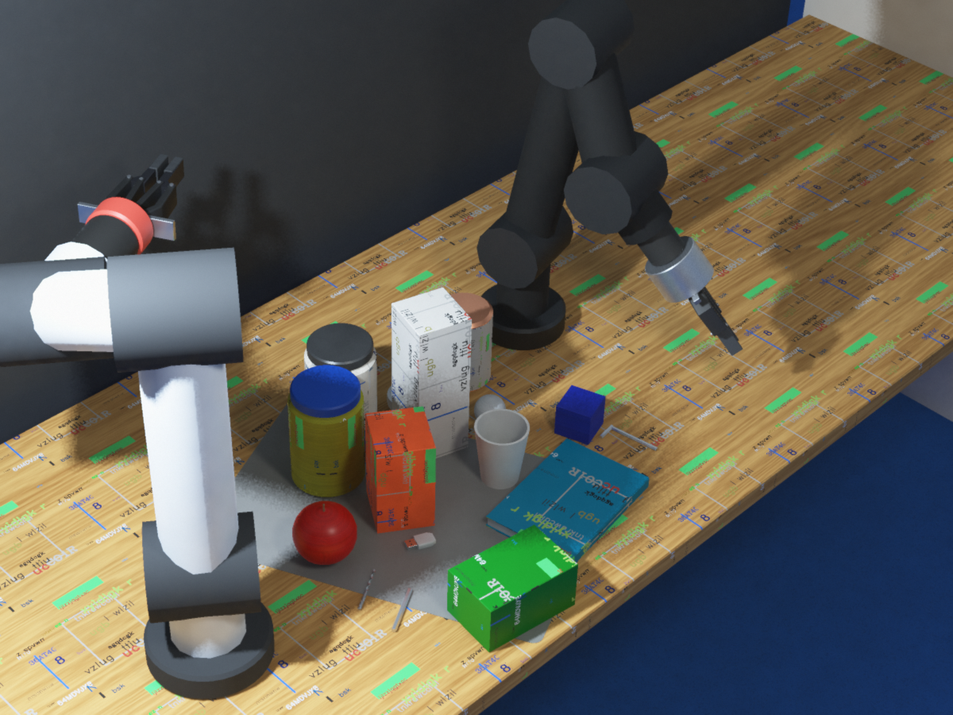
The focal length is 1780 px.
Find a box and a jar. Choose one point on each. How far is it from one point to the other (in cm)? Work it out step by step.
Box: pixel (511, 587), depth ≈ 191.9 cm
Jar: pixel (326, 430), depth ≈ 204.2 cm
Gap across the image ≈ 26.5 cm
Depth gap = 204.2 − 191.9 = 12.3 cm
Straight-line distance = √(gap across the image² + depth gap²) = √(26.5² + 12.3²) = 29.2 cm
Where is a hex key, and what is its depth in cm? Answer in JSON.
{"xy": [627, 436], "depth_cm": 221.1}
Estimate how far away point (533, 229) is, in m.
2.243
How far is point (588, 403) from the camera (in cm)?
219.1
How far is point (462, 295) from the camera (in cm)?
224.9
